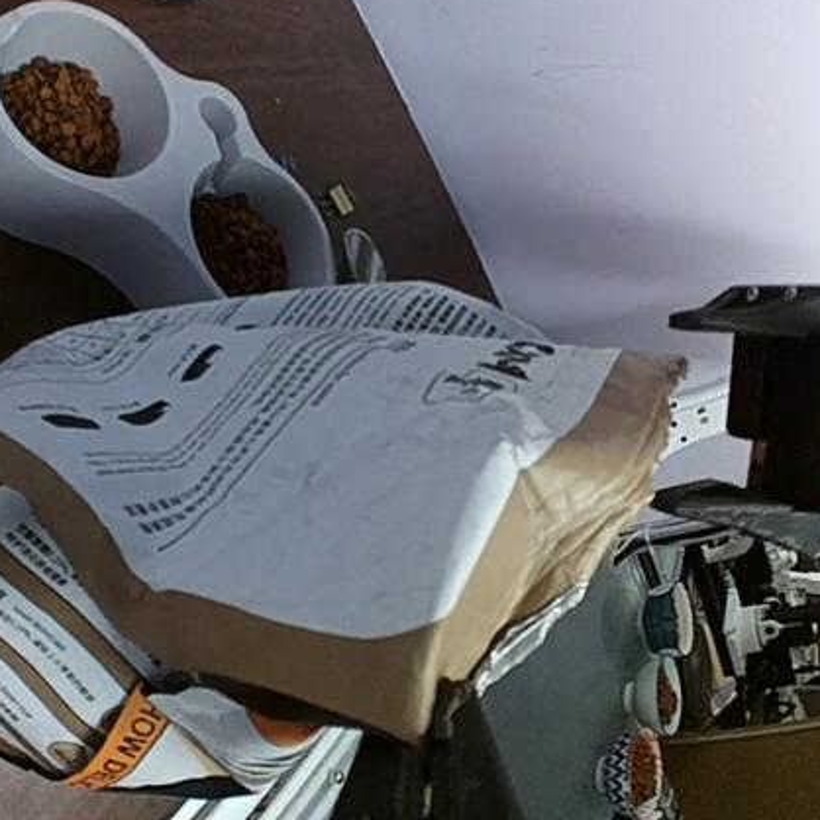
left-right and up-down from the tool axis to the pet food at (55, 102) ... 8.7 inches to the left and 3.7 inches up.
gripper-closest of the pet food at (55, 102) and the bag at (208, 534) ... The bag.
